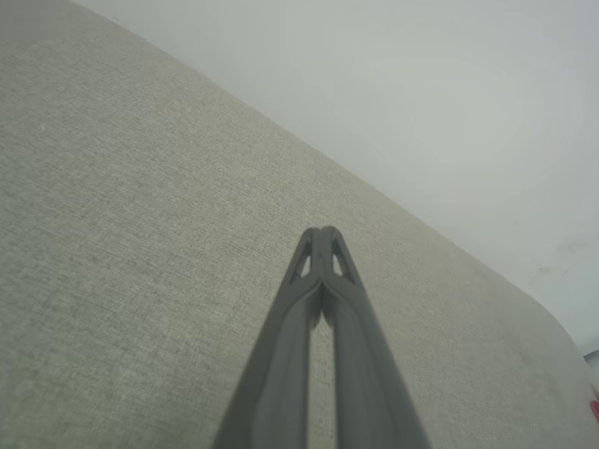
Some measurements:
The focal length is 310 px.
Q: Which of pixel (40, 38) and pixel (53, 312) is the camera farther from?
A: pixel (40, 38)
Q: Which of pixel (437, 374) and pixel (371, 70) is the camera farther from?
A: pixel (371, 70)
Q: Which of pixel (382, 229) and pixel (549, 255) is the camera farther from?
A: pixel (549, 255)
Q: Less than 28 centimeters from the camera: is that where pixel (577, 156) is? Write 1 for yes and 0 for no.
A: 0
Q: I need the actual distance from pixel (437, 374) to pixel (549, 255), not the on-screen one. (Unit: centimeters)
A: 68.6
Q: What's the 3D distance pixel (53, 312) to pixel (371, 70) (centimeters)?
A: 55.5
